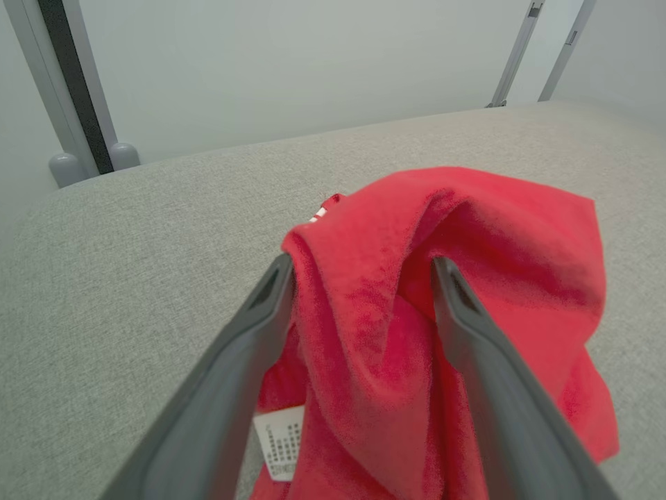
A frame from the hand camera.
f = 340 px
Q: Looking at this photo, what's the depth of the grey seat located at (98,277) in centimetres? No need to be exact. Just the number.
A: 23
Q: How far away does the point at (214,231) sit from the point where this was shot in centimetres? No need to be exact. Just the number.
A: 26
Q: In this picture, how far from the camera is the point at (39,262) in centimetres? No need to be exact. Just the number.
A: 25
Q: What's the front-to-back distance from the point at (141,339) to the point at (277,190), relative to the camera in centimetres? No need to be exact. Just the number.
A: 11
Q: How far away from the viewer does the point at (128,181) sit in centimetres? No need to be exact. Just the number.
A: 32
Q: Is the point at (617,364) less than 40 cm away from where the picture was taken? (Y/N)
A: Y.
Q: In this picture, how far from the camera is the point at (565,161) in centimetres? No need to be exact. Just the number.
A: 40
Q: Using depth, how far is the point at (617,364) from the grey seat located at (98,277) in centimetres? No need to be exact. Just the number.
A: 34
